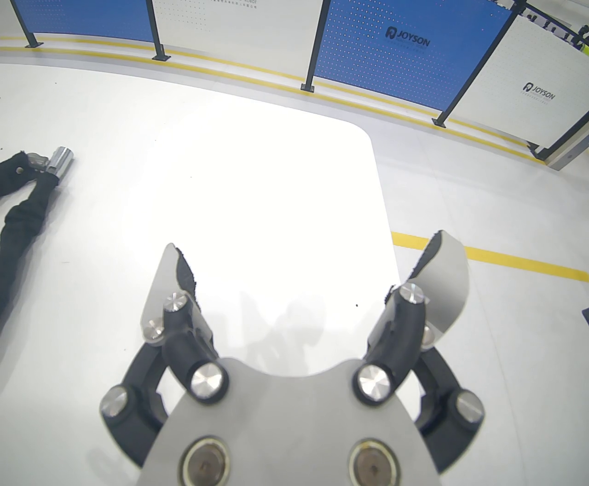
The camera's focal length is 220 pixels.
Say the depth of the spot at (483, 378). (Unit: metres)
~0.948 m
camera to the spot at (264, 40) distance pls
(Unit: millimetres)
~1951 mm
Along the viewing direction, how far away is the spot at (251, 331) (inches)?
~7.8 in
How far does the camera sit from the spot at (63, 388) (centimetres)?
~14.8 cm
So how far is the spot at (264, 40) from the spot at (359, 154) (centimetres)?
~231.3 cm
